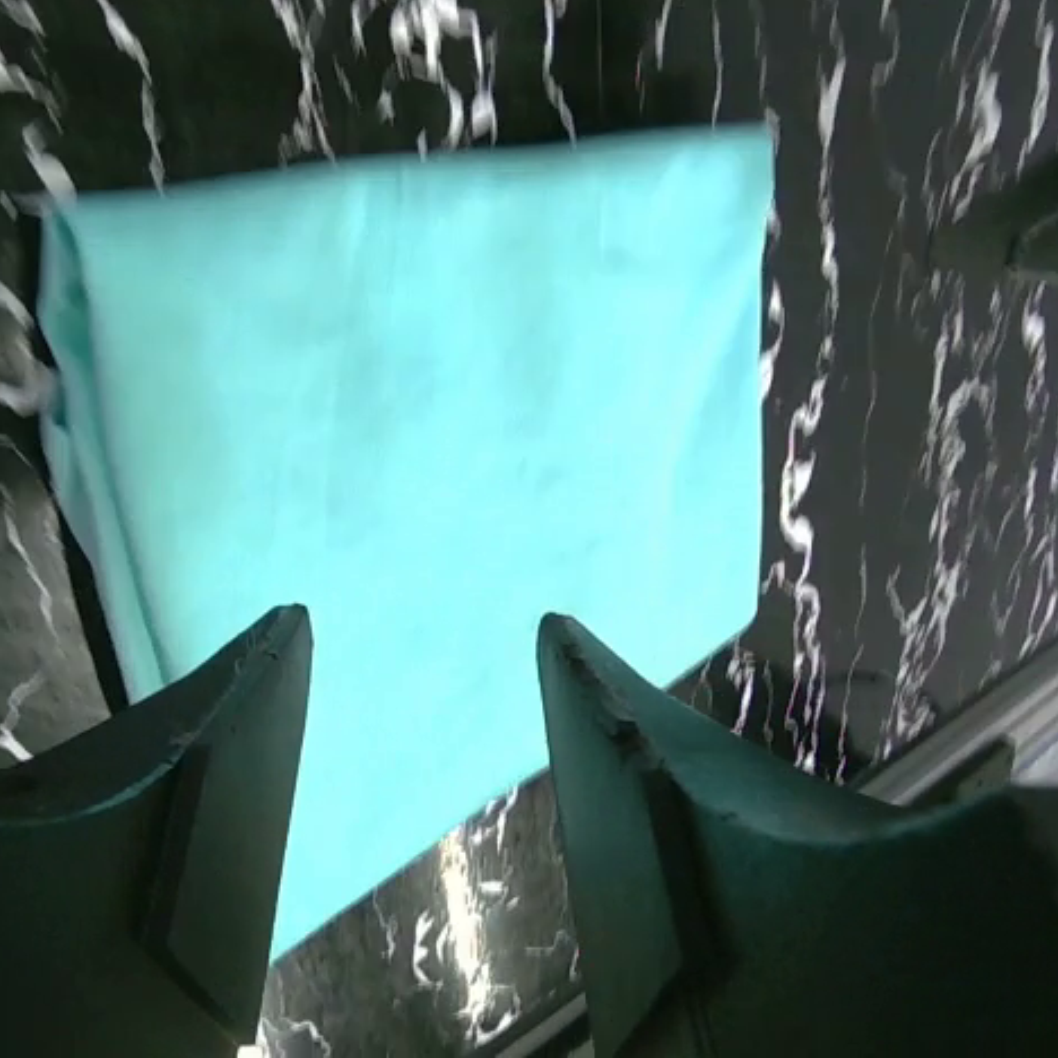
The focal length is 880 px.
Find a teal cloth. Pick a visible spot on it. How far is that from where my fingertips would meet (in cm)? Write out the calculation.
Where the fingertips would meet: pixel (423, 638), depth ≈ 14.9 cm
Teal cloth: pixel (435, 401), depth ≈ 24.6 cm
Forward = object depth - fingertip depth = 24.6 - 14.9 = 9.7 cm
Right of the fingertips ≈ 0.2 cm
Down from the fingertips ≈ -5.3 cm
Straight-line distance = sqrt(forward^2 + right^2 + down^2) = sqrt(9.7^2 + 0.2^2 + (-5.3)^2) = 11.1 cm
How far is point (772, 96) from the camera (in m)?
0.330
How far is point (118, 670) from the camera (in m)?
0.241
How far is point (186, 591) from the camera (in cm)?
21.0
